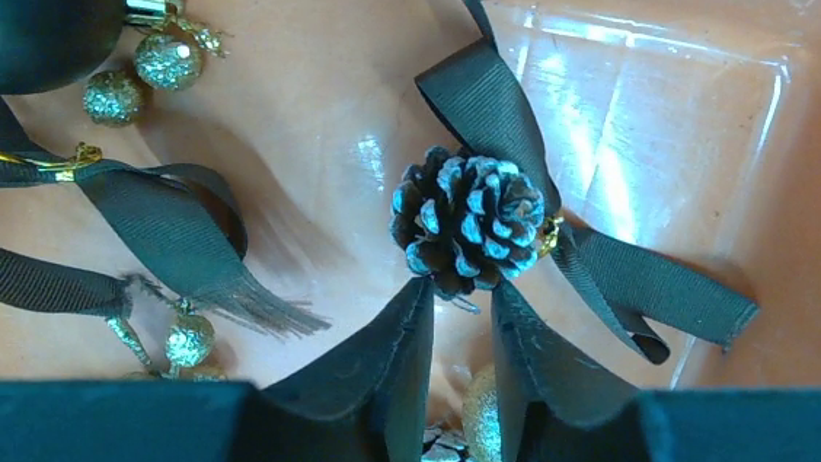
1. False or true: from the camera, it is false that the pine cone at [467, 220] is left of the gold glitter ball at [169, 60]?
true
2. Which direction, right or left, must x grow across the image so that the gold glitter ball gets a smaller x than the pine cone?
right
3. If a short strip of tape had to go all the way around its width, which is it less likely to reach around, the pine cone or the gold glitter ball?
the pine cone
4. If the gold glitter ball were tagged 'large' and the pine cone tagged 'small', would the tags be wrong?
yes
5. If you read the image row by row starting at the top edge, which of the pine cone or the gold glitter ball comes up first?
the gold glitter ball
6. In top-left-origin pixel coordinates, is the y of the gold glitter ball minus the y of the pine cone positive or negative?
negative
